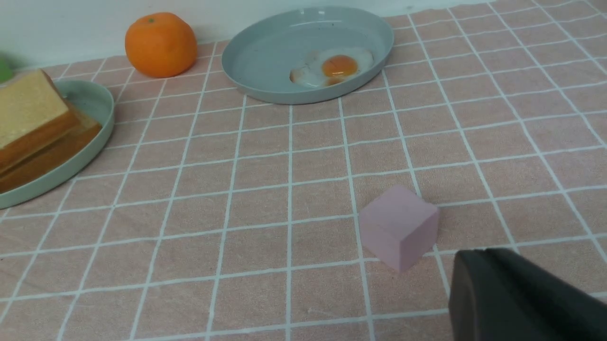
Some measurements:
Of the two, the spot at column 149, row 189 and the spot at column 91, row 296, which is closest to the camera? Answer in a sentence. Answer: When the spot at column 149, row 189 and the spot at column 91, row 296 are compared by distance to the camera, the closer is the spot at column 91, row 296.
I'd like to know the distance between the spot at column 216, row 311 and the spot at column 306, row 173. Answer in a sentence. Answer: In the real scene, the spot at column 216, row 311 and the spot at column 306, row 173 are separated by 0.13 m, point to point.
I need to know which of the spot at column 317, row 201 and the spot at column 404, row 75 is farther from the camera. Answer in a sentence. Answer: Of the spot at column 317, row 201 and the spot at column 404, row 75, the one farther from the camera is the spot at column 404, row 75.
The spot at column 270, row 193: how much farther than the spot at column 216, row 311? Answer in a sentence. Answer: The spot at column 270, row 193 is more remote from the camera than the spot at column 216, row 311 by 0.07 m.
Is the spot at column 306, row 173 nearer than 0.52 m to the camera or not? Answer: Yes.
